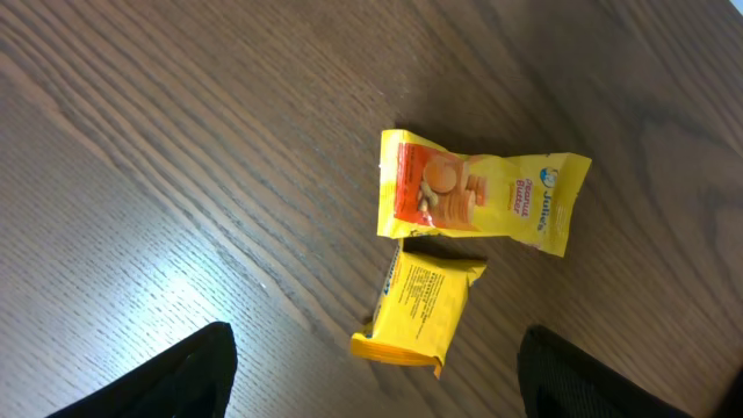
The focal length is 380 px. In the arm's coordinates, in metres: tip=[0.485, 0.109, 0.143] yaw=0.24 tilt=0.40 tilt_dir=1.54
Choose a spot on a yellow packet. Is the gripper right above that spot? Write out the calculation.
Yellow packet: at (453, 195)
Where the gripper would land: (345, 245)
Gap right in the image ≈ 0.061 m
Gap up in the image ≈ 0.035 m
Image right, in the arm's axes = (cos(yaw), sin(yaw)) = (cos(0.24), sin(0.24)) = (0.971, 0.238)
Image up, in the arm's axes = (-sin(yaw), cos(yaw)) = (-0.238, 0.971)
Move = gap right × image right + gap up × image up = 0.061 × (0.971, 0.238) + 0.035 × (-0.238, 0.971) = (0.051, 0.049) m
Goal = tip + move = (0.485, 0.109) + (0.051, 0.049) = (0.536, 0.158) m
Length of the move = √(0.051² + 0.049²) = 0.071 m
Lined up (within 0.02 m)? 0.071 ≥ 0.02, so no
